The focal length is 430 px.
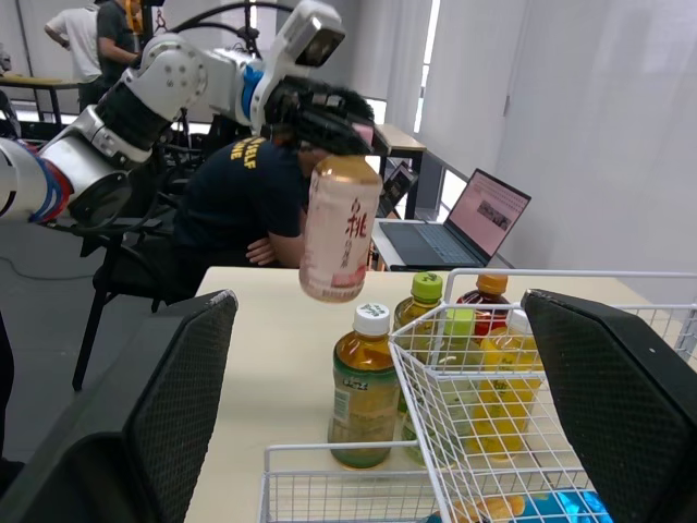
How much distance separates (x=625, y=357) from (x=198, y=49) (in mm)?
406

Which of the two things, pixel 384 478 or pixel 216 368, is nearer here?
pixel 216 368

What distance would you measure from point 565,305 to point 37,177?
398 millimetres

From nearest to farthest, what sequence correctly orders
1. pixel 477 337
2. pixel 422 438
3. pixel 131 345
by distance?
1. pixel 131 345
2. pixel 422 438
3. pixel 477 337

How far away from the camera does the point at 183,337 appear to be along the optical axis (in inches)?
2.78

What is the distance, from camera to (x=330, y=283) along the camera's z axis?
1.269 ft

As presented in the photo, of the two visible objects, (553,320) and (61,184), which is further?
(61,184)

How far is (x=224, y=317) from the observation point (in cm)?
9.2

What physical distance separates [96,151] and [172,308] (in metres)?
0.383

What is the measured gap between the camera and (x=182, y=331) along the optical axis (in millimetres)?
71

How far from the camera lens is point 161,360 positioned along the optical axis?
6.5cm

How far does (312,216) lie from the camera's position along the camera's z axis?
0.364 metres

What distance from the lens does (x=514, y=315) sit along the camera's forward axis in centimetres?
37.7

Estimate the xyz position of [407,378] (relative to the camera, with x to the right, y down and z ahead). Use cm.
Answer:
(3.6, 7.2, 26.7)

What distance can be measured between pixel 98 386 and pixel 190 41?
39.2cm

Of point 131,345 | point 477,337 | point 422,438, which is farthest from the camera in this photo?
point 477,337

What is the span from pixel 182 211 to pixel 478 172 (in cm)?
90.4

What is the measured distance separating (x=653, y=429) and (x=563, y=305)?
0.098ft

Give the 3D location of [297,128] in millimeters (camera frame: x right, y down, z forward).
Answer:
(-46, -116, 368)

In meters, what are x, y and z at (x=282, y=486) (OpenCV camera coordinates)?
(-0.060, 0.197, 0.374)

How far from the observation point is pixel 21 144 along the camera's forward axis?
0.339 meters

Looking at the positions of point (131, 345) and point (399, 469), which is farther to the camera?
point (399, 469)

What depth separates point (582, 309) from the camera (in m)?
0.081
